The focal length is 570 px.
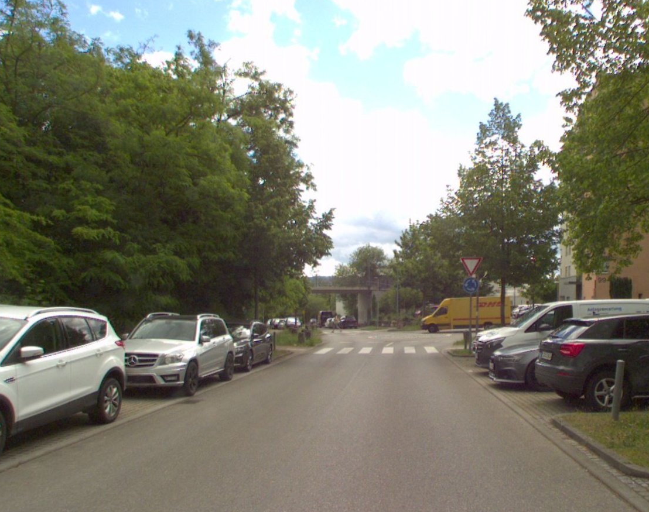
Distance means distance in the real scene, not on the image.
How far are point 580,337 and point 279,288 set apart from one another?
1661 cm

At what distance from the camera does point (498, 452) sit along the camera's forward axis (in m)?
6.13

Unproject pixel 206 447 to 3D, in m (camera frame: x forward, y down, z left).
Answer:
(7.01, 2.36, 1.43)

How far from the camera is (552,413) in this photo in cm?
814

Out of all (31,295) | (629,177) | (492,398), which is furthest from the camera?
(31,295)

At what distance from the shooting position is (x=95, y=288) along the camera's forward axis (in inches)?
817

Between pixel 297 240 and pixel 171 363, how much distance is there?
9.80m

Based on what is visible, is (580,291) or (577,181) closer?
(577,181)

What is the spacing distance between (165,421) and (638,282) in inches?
2188

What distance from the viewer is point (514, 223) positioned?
789 inches

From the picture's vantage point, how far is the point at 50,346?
25.5 ft

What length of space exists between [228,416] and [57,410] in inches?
106

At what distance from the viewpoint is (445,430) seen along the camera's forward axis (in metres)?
7.35

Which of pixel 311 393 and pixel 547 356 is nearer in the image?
pixel 547 356

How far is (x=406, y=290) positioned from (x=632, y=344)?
59.2 m

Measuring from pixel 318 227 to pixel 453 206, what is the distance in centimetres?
538

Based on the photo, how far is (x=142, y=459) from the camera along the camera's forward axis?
6.56 metres

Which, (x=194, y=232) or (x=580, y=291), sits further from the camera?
(x=580, y=291)

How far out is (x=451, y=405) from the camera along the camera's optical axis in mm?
9445

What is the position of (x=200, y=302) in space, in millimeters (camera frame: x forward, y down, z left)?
(26812, 2213, 5589)

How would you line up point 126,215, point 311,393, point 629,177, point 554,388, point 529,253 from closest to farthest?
1. point 629,177
2. point 554,388
3. point 311,393
4. point 126,215
5. point 529,253

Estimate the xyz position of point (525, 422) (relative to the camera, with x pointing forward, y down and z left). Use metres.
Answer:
(7.77, 2.37, -2.92)

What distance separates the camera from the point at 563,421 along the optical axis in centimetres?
711
